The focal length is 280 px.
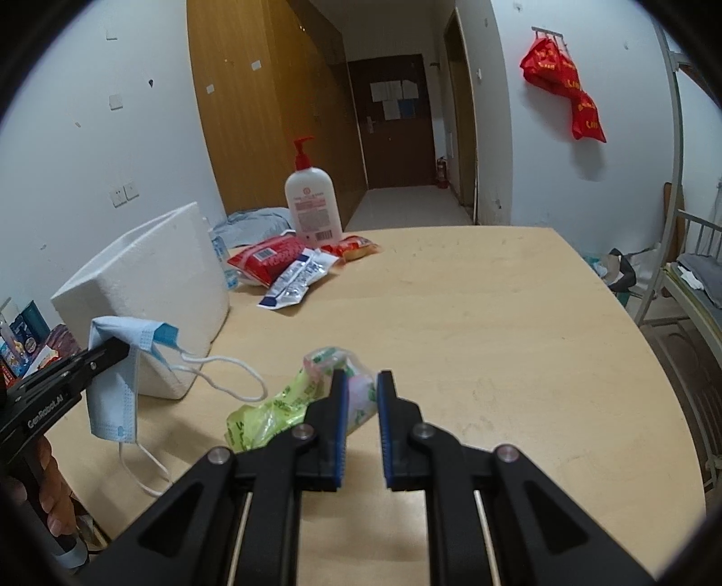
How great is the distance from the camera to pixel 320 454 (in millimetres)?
71

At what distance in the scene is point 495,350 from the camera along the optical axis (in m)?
0.239

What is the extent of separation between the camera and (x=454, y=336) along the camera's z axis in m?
0.265

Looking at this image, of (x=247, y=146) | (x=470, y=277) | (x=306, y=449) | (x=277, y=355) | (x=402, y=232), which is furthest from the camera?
(x=247, y=146)

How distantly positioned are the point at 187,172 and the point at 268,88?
2.303 feet

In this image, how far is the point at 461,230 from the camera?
467 mm

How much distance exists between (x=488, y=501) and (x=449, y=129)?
3689mm

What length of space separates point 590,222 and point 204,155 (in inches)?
98.96

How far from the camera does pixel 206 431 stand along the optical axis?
0.209 meters

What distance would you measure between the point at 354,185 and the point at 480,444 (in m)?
3.323

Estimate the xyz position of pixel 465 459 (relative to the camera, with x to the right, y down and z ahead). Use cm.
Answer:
(2.7, 4.0, 6.2)

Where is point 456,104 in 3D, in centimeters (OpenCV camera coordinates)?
(94.3, -201.4, 208.8)

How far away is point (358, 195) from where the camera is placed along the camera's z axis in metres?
3.245

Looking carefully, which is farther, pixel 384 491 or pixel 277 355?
pixel 277 355

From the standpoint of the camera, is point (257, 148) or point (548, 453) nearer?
point (548, 453)

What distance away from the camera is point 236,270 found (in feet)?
1.281

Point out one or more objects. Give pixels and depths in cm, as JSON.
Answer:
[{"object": "wooden table", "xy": [497, 324], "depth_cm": 26.7}]

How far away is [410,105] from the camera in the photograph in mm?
3037
